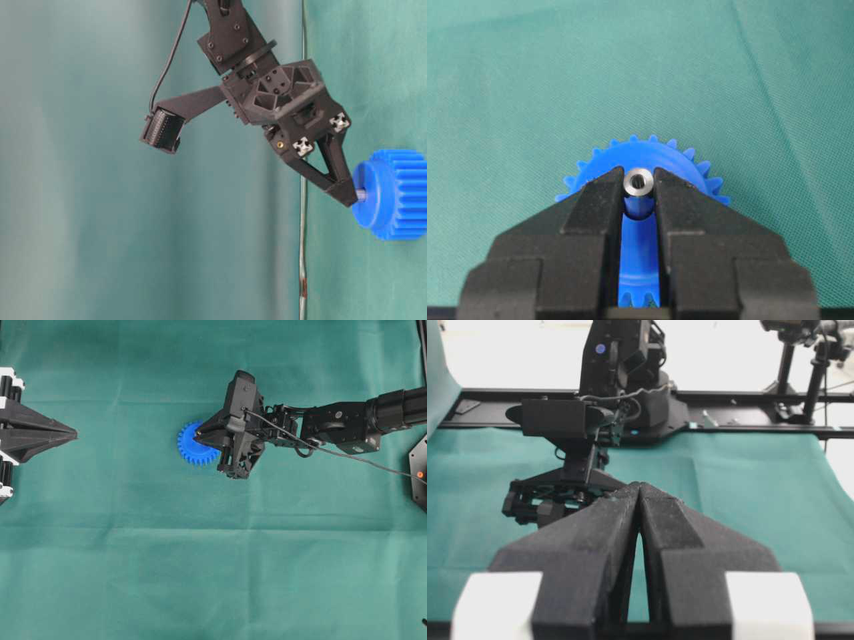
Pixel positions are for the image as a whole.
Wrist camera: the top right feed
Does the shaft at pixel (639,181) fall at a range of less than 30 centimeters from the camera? yes
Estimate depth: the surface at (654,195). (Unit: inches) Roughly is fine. 6 inches
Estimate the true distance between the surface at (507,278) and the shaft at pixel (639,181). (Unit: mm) 71 millimeters
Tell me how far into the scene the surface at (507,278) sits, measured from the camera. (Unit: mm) 80 millimeters
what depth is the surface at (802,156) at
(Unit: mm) 228 millimeters
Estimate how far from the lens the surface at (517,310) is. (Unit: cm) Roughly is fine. 8 centimeters
